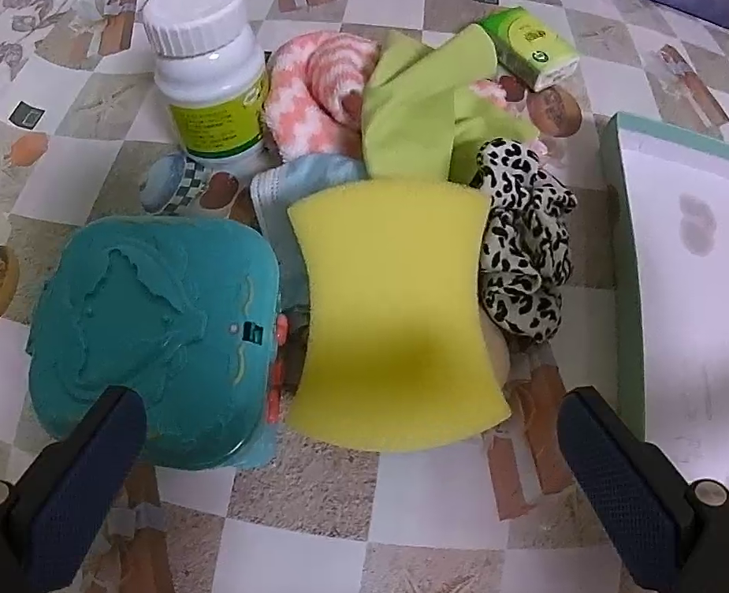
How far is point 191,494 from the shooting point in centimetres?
19.4

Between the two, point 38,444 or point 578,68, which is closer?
point 38,444

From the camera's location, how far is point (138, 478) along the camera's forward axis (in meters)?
0.195

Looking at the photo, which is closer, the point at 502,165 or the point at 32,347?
the point at 32,347

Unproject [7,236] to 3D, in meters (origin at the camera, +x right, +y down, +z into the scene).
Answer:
(-0.221, -0.032, 0.239)

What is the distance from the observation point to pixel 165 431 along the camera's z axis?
125 millimetres

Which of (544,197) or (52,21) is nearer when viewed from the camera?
(544,197)

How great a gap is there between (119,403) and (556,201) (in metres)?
0.192

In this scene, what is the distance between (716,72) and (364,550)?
46.3 cm

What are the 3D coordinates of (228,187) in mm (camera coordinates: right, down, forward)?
(-77, -61, 261)

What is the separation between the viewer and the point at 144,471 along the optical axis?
19.7cm

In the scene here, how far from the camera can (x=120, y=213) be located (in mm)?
252

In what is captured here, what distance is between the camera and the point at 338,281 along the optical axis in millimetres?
169

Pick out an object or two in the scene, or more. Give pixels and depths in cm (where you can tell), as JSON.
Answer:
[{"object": "white pill bottle", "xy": [210, 76], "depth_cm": 20.1}, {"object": "green cloth", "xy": [415, 112], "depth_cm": 22.3}, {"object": "yellow sponge", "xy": [396, 308], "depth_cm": 16.6}, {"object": "pale blue cloth", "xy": [289, 187]}, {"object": "leopard-print scrunchie", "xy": [522, 247], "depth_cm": 20.4}, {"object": "teal lidded box", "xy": [159, 332], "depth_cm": 13.3}]

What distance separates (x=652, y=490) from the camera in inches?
2.76

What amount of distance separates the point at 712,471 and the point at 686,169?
196 mm

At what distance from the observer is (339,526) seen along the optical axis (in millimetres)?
192

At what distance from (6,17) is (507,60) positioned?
1.683ft
